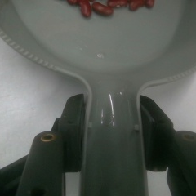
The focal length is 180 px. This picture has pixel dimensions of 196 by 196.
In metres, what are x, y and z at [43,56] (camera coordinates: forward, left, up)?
(0.094, 0.029, 0.022)

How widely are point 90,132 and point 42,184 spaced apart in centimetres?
3.8

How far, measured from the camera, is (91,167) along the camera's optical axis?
0.247 feet

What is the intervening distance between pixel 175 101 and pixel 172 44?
0.04m

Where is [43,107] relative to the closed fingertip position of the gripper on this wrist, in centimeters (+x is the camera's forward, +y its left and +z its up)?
(0.1, 4.1, 0.1)

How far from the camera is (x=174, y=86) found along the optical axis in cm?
14.2

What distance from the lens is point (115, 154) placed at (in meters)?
0.08

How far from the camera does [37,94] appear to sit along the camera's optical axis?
11.6 centimetres

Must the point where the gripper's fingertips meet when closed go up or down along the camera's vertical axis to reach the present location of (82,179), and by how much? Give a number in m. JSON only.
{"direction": "down", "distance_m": 0.027}

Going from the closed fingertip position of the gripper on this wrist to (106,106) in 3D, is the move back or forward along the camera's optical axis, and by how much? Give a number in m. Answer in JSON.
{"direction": "back", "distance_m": 0.024}

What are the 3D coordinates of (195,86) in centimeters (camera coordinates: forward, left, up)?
(14.6, -7.9, 0.9)

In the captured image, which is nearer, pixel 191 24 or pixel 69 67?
pixel 69 67

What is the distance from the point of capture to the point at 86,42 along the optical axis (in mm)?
123

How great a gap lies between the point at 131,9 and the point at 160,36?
0.03 meters

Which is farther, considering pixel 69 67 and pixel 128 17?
pixel 128 17

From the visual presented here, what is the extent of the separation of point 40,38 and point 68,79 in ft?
0.11

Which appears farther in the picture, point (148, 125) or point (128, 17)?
point (128, 17)

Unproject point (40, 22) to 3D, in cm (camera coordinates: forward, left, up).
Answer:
(11.8, 3.9, 5.1)

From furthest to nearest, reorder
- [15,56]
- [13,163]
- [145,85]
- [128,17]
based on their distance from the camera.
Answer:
1. [128,17]
2. [15,56]
3. [145,85]
4. [13,163]

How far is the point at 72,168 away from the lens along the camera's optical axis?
0.07 m

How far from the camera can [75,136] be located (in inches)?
2.81

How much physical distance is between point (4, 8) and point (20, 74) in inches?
1.58

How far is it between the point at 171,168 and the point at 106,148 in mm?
27

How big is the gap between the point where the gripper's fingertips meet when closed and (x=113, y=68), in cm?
2.8

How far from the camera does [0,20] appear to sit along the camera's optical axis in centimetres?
9.3

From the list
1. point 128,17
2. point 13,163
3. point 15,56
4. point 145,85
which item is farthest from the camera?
point 128,17

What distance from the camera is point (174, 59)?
117 millimetres
